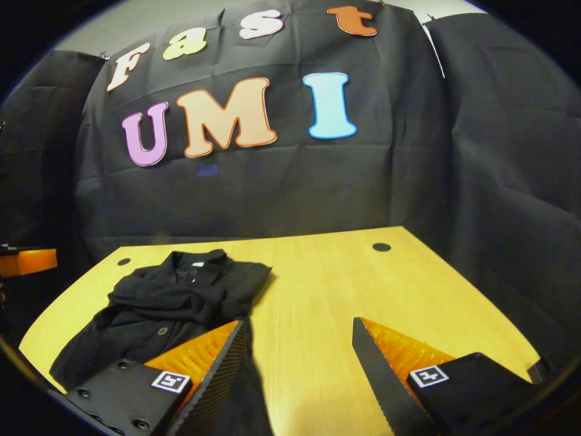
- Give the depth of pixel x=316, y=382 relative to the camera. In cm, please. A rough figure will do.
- roughly 22 centimetres
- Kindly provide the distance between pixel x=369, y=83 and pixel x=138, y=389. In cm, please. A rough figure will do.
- roughly 97 centimetres
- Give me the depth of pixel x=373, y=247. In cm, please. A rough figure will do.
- roughly 64 centimetres
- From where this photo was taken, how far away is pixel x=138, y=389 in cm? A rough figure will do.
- roughly 4 centimetres
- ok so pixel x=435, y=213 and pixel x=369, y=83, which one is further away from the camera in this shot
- pixel x=435, y=213
